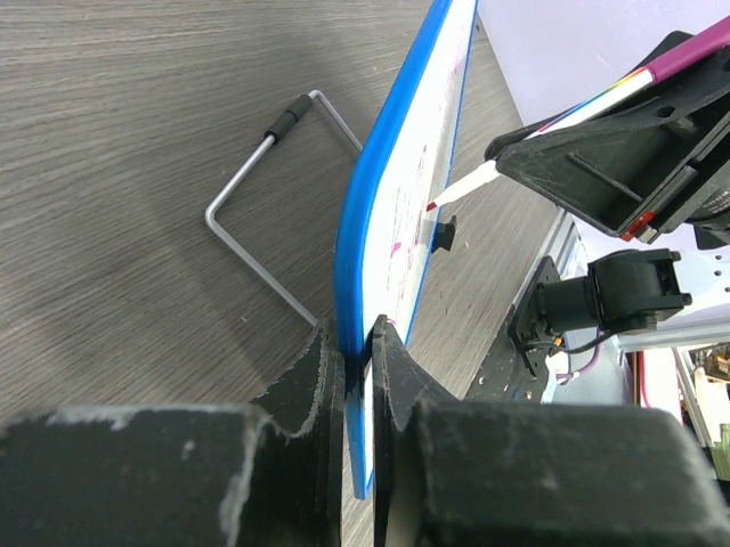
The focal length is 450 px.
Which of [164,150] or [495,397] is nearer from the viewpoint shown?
[164,150]

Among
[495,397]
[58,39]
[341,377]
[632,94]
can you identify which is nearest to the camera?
[341,377]

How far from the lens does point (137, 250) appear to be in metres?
0.213

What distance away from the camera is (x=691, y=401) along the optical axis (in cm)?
110.8

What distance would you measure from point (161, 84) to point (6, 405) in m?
0.173

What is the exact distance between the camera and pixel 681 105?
215 millimetres

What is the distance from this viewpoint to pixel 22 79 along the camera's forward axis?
19.3 cm

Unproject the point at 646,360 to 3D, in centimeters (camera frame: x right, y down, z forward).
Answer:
(54.9, 16.6, 87.0)

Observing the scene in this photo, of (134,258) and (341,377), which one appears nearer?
(341,377)

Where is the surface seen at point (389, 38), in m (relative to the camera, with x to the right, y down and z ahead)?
(0.024, -0.242, 0.452)

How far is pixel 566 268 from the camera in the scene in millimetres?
707

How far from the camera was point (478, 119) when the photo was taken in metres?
0.583

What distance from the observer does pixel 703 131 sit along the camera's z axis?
8.59 inches

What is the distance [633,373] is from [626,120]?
0.787m

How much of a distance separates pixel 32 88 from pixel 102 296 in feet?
0.317

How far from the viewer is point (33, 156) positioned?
7.45 inches

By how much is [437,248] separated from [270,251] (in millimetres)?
183
